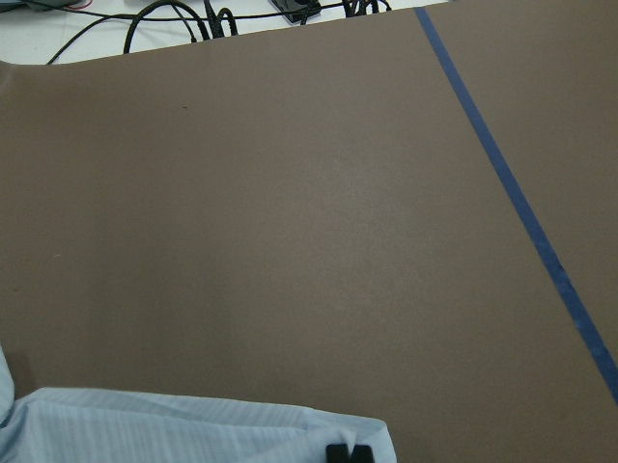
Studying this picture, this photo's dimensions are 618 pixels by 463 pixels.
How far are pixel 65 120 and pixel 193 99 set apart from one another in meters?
0.102

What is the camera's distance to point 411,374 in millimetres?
240

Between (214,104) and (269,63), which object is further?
(269,63)

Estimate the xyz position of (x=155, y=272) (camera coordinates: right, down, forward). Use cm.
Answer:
(-9.6, 2.7, 27.9)

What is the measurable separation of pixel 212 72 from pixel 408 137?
17.4 centimetres

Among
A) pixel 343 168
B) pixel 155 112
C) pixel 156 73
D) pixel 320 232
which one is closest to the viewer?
pixel 320 232

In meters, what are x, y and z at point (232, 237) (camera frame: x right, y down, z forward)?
(-0.051, 0.005, 0.290)

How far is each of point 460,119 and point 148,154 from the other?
0.235 meters

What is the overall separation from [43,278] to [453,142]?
0.291 meters

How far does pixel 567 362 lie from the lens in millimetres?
240

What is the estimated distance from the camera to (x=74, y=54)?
56.6 centimetres

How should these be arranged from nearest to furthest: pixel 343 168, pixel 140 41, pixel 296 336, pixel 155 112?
pixel 296 336
pixel 343 168
pixel 155 112
pixel 140 41

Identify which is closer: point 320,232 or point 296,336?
point 296,336

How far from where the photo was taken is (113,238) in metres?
0.294

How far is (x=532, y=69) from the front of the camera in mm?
361

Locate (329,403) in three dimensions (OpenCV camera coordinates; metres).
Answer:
(0.010, 0.091, 0.234)

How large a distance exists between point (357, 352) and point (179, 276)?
4.66 inches

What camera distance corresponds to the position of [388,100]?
35.0 cm

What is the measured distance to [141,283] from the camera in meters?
0.276

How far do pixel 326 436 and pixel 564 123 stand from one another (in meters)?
0.281

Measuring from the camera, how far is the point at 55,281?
0.914ft

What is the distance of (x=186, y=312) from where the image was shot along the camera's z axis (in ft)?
0.868
